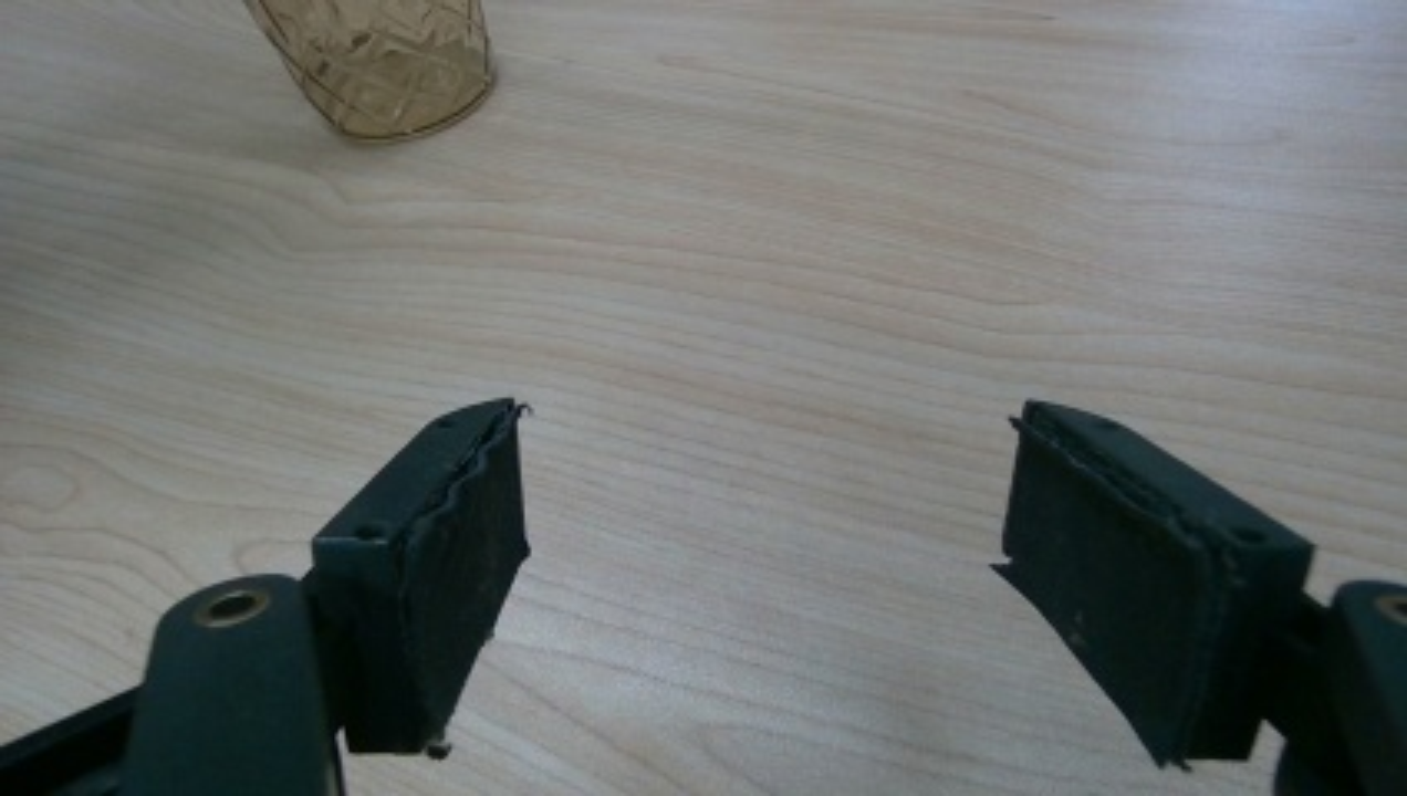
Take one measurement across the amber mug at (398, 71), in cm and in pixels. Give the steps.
Real size: about 6.9 cm
Opposite edges: (290, 71), (492, 71)
Apparent size = 492 - 290 = 202 px
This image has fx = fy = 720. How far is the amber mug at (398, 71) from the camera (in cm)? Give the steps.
Distance from the camera = focal length * real size / apparent size = 720 * 6.9 / 202 = 24.6 cm
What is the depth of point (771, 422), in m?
0.178
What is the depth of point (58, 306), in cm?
22.8
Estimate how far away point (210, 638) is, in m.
0.060
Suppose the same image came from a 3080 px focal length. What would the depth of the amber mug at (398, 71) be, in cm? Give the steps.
Distance from the camera = focal length * real size / apparent size = 3080 * 6.9 / 202 = 105.2 cm
